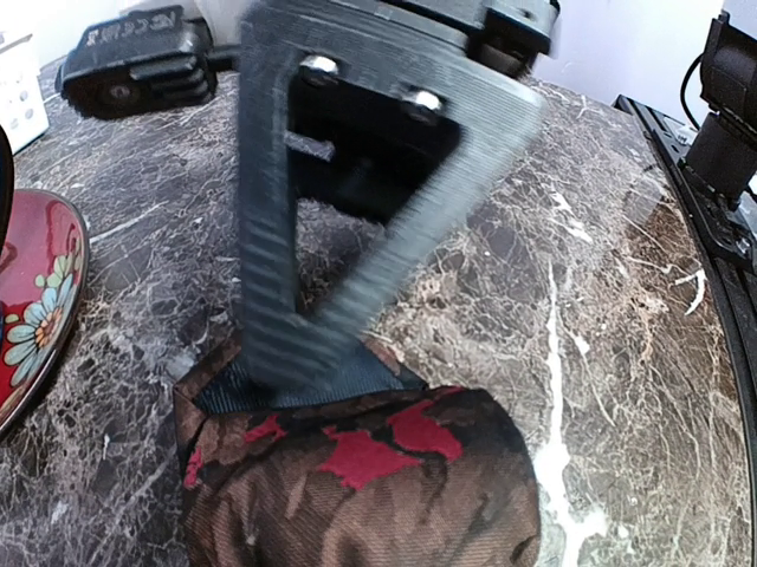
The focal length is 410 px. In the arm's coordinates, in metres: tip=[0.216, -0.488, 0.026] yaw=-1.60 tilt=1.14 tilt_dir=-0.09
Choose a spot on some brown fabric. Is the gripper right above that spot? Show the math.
Brown fabric: pixel (390, 478)
Spot straight below the gripper: (378, 500)
Gap right in the image ≈ -0.005 m, after correcting for the viewing angle (in raw pixels, the point is right of the landing spot)
Gap up in the image ≈ -0.007 m, after correcting for the viewing angle (in raw pixels, the point is above the landing spot)
Image right, in the arm's axes = (cos(yaw), sin(yaw)) = (cos(-1.60), sin(-1.60)) = (-0.029, -1.000)
Image up, in the arm's axes = (-sin(yaw), cos(yaw)) = (1.000, -0.029)
Move = gap right · image right + gap up · image up = -0.005 · (-0.029, -1.000) + (-0.007) · (1.000, -0.029) = (-0.007, 0.005) m
Goal = tip + move = (0.216, -0.488) + (-0.007, 0.005) = (0.209, -0.483) m
Length of the move = √((-0.007)² + 0.005²) = 0.009 m
Lined up (within 0.02 m)? 0.009 < 0.02, so yes
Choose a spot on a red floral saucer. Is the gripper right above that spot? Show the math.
Red floral saucer: pixel (45, 248)
Spot straight below the gripper: (378, 500)
Gap right in the image ≈ -0.150 m
Gap up in the image ≈ 0.089 m
Image right, in the arm's axes = (cos(yaw), sin(yaw)) = (cos(-1.60), sin(-1.60)) = (-0.029, -1.000)
Image up, in the arm's axes = (-sin(yaw), cos(yaw)) = (1.000, -0.029)
Move = gap right · image right + gap up · image up = -0.150 · (-0.029, -1.000) + 0.089 · (1.000, -0.029) = (0.093, 0.147) m
Goal = tip + move = (0.216, -0.488) + (0.093, 0.147) = (0.309, -0.341) m
Length of the move = √(0.093² + 0.147²) = 0.174 m
Lined up (within 0.02 m)? 0.174 ≥ 0.02, so no
